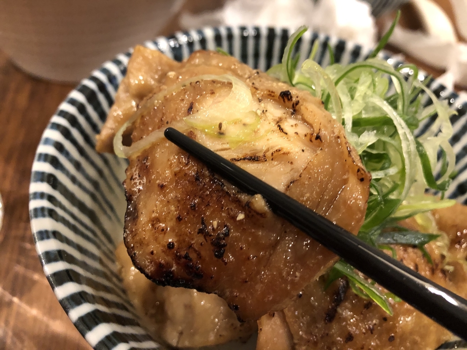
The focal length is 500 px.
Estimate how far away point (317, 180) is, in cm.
10.3
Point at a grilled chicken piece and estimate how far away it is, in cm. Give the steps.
Position in the image: (226, 217)
Endpoints: (198, 290), (282, 83)
Size in pixels = √((282 - 198)² + (290 - 83)²) = 223 px
Physical size ≈ 4.8 cm
Depth = focal length · physical size / size in pixels = 500 · 4.8 / 223 = 10.8 cm
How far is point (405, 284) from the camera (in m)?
0.088
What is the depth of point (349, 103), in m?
0.132
